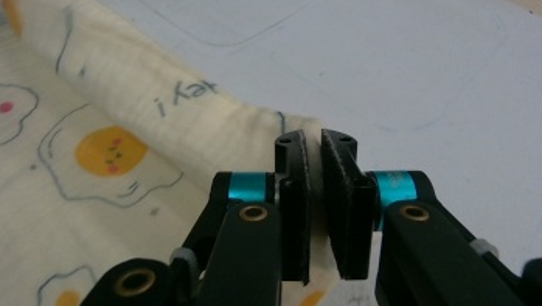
> Looking at this photo, is the spot at 176,182 or the spot at 345,62 farther from where the picture was taken?
the spot at 345,62
> Of the spot at 118,117 and the spot at 50,76, which has the smaller depth?
the spot at 118,117
> How much is the distance from the spot at 50,76 to the spot at 118,117?
3.3 inches
> The spot at 52,53 closer than 3 inches to the lens?
no
> How far does the spot at 406,92 lie from the point of view of this shot?
8.5 inches
> Tell me the distance from the camera to the spot at 58,128.
7.6 inches
> Estimate the real-world distance between the spot at 58,128 and the spot at 345,62.
7.2 inches
